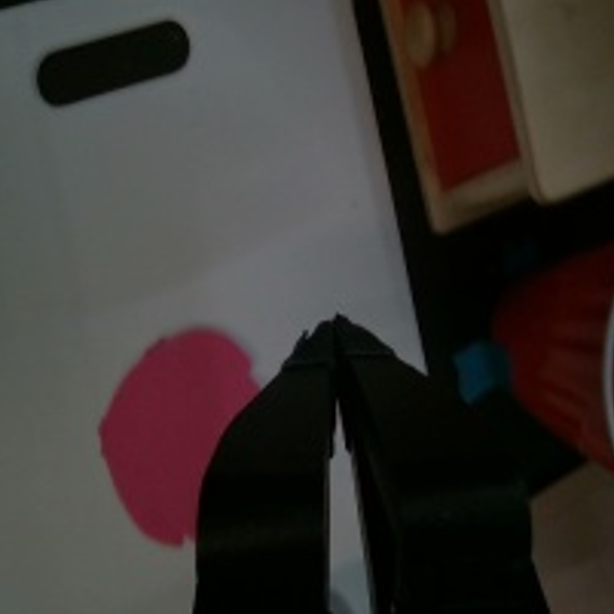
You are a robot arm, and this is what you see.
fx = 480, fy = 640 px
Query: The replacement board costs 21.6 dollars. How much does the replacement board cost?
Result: 21.6 dollars
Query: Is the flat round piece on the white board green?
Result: No, it is pink.
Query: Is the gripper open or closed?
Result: The gripper is closed, with its fingertips together.
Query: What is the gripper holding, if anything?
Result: Nothing.
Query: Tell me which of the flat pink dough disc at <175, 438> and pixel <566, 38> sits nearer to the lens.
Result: pixel <566, 38>
